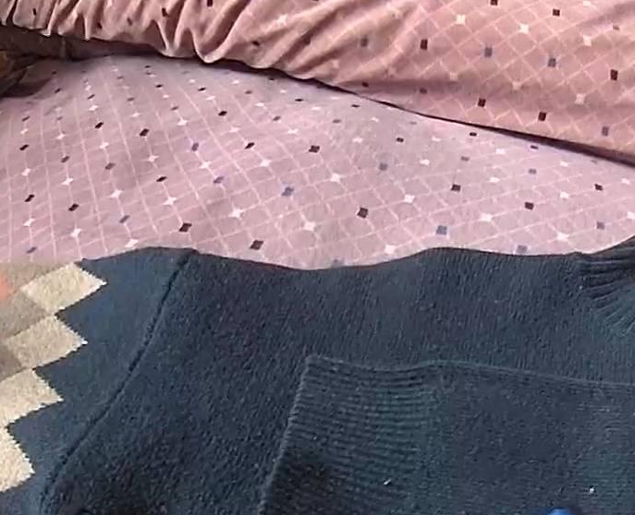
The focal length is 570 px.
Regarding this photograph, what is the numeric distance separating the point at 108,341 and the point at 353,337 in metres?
0.128

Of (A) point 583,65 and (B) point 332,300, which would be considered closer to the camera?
(B) point 332,300

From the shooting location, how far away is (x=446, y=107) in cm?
47.5

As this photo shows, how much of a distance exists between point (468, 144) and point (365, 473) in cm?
31.0

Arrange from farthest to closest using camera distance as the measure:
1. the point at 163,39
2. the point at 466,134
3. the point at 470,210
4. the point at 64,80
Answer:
1. the point at 64,80
2. the point at 163,39
3. the point at 466,134
4. the point at 470,210

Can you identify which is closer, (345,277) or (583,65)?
(345,277)

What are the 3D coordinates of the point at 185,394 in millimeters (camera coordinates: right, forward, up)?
(-62, 256, -63)

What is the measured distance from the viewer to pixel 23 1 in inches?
22.10

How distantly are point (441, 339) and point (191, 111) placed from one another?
13.05 inches

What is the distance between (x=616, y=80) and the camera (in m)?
0.398

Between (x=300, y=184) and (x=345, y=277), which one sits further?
(x=300, y=184)

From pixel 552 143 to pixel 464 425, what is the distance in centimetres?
31.0

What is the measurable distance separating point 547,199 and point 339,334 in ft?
0.650

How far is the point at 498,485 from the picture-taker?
215 millimetres

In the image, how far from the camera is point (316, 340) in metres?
0.282

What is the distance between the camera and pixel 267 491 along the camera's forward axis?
21.8 cm

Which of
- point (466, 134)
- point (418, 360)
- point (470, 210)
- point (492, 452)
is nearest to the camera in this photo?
point (492, 452)

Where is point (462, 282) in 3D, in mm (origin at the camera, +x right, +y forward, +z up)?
(79, 303, -13)

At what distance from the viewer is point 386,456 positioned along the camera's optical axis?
0.230 metres

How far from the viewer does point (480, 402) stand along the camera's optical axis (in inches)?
9.76

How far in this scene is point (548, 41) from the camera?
0.412m

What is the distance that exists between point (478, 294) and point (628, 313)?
8.7 cm

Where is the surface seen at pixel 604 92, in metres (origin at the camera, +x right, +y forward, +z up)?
(0.226, 0.404, 0.140)
